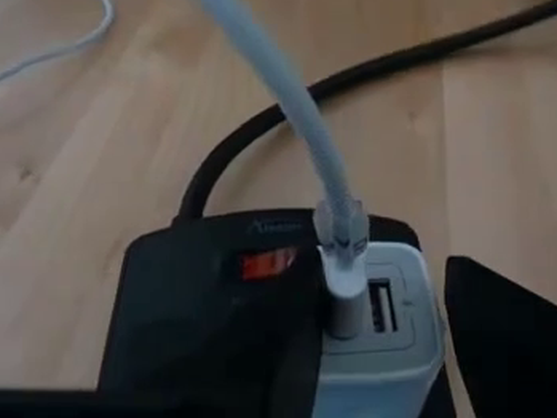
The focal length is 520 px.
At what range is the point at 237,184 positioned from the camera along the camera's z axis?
18.9cm

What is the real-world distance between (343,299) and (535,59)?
0.586ft

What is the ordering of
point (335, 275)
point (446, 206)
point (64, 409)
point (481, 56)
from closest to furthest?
point (64, 409), point (335, 275), point (446, 206), point (481, 56)

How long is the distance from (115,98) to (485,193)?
0.498ft

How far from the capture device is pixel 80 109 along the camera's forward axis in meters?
0.216

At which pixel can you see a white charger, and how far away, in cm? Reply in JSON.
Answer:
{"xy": [374, 335], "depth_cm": 10.0}

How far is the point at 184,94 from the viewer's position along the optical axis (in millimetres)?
217

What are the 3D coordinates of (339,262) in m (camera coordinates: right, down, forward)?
(0.011, 0.010, 0.095)

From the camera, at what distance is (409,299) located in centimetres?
10.4

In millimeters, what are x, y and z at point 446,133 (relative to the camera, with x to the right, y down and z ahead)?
(66, -30, 195)

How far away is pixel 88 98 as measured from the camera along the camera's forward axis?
0.720 feet

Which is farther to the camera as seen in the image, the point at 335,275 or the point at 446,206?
the point at 446,206

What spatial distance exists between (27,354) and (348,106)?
14.0 cm

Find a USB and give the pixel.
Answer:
(296, 104)

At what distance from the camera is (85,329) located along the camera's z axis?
161 millimetres

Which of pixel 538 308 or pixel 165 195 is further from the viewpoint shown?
pixel 165 195

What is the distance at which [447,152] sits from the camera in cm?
18.9

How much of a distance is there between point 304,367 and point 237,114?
14.5 centimetres

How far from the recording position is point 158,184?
19.1cm

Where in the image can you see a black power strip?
(201, 327)
